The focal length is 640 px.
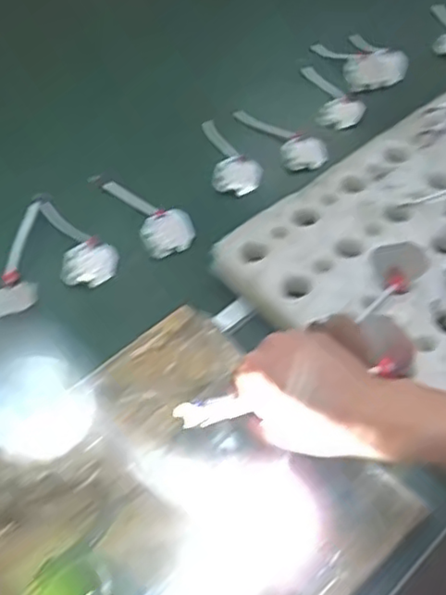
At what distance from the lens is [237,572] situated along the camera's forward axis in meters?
0.470

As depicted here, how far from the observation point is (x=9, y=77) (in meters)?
1.210

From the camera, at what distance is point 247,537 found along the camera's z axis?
482mm

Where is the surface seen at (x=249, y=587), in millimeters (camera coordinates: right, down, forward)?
(19, 208, 465)

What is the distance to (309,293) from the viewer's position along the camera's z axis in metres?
0.584

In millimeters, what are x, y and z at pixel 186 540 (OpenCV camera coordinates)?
(-26, 179, 478)

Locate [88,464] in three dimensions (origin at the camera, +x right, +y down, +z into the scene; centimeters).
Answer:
(-10.2, 12.7, 49.6)

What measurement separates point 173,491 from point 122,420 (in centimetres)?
7.3

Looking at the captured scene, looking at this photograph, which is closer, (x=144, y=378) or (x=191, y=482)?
(x=191, y=482)

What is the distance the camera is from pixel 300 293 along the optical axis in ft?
1.932

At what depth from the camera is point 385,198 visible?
25.28 inches

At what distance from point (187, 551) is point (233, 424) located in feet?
0.330

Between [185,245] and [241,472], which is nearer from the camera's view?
[241,472]

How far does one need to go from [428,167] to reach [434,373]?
0.276 m

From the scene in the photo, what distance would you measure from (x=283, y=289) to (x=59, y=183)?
32.02 inches

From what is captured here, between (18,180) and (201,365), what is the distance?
0.817 metres

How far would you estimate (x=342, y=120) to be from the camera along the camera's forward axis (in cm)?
78.9

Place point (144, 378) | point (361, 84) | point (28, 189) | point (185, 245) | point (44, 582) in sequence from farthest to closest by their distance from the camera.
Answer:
point (28, 189) → point (361, 84) → point (185, 245) → point (144, 378) → point (44, 582)

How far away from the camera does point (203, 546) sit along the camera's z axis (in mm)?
477

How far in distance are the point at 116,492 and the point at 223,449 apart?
3.43 inches

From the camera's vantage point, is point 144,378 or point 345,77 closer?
point 144,378

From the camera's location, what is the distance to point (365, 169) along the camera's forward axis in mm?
671

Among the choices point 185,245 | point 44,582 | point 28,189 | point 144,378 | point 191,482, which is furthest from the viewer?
point 28,189
